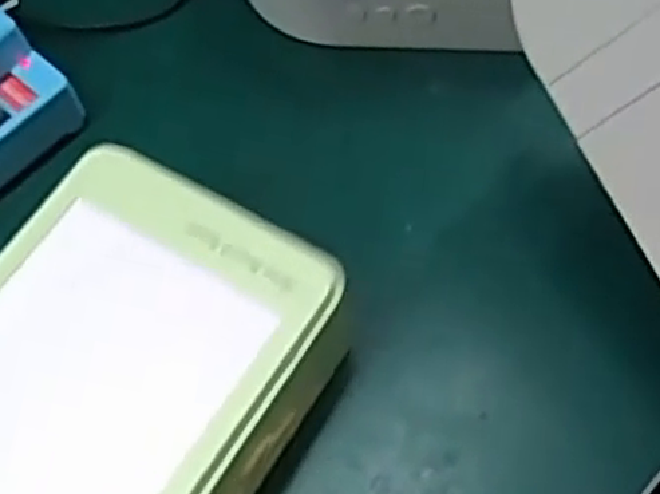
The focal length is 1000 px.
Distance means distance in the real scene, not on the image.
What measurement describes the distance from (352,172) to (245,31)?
0.086 metres

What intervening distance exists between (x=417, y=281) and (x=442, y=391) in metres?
0.044

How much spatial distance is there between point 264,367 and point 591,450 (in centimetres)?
11.7

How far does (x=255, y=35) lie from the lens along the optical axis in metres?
0.431

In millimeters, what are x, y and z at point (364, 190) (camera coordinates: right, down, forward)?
(14, -22, 393)

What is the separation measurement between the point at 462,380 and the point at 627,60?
12.8 centimetres

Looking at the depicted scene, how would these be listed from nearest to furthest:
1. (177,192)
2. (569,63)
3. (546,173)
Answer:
(569,63), (177,192), (546,173)

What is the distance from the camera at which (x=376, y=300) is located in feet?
1.220

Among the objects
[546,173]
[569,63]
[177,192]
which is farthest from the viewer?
[546,173]

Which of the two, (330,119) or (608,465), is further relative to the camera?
(330,119)

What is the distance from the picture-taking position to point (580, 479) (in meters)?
0.338

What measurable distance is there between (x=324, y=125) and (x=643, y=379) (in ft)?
0.522

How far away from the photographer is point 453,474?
341mm

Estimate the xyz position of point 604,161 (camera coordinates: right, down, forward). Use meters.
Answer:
(0.082, -0.025, 0.294)

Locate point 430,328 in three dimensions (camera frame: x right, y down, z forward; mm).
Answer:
(37, 30, 364)

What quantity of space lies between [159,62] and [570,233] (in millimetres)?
186

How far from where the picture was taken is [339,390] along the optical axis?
35.6 cm

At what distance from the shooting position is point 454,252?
37.8 cm

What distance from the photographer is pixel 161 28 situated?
1.425ft

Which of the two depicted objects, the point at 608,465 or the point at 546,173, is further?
the point at 546,173

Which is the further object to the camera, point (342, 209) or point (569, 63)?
point (342, 209)

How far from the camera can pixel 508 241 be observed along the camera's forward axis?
37.9 cm

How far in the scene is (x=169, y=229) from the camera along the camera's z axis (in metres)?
0.330
